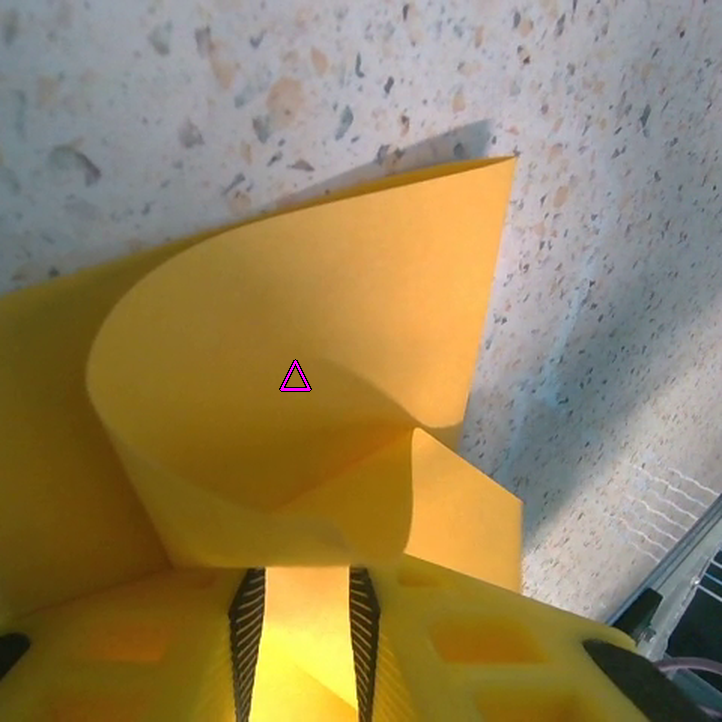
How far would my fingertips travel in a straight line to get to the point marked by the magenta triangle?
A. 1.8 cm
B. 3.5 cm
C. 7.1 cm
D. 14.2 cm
B. 3.5 cm
